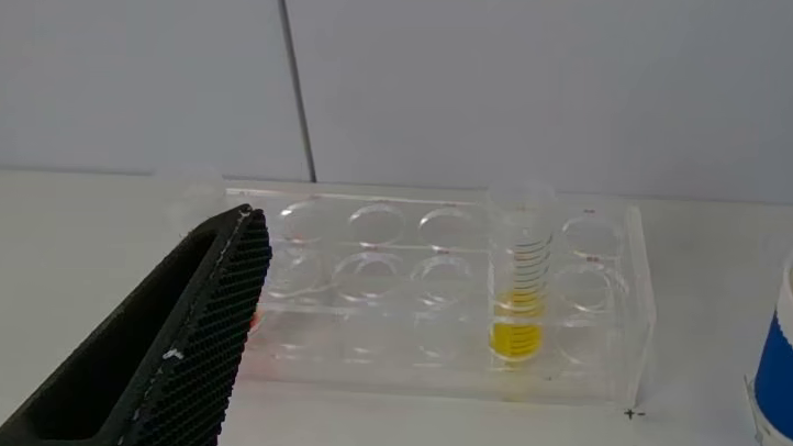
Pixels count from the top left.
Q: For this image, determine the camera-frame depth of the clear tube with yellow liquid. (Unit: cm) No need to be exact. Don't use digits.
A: thirty centimetres
